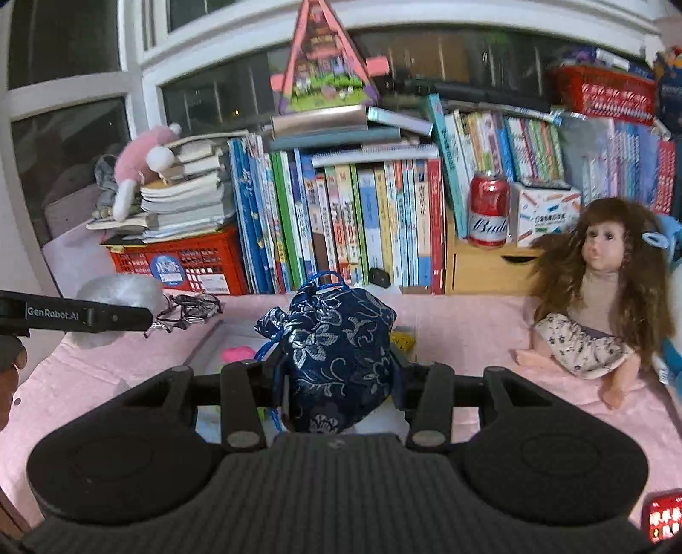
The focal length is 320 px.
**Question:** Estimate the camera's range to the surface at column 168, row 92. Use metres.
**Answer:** about 0.684 metres

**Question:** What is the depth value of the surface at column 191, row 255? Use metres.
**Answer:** about 0.569 metres

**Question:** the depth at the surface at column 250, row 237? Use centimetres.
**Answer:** about 54.9 centimetres

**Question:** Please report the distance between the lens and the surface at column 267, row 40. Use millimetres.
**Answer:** about 546 millimetres

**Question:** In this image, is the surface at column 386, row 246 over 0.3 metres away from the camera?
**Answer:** yep

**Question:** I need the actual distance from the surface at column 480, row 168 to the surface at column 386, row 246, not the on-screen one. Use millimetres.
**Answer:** about 212 millimetres

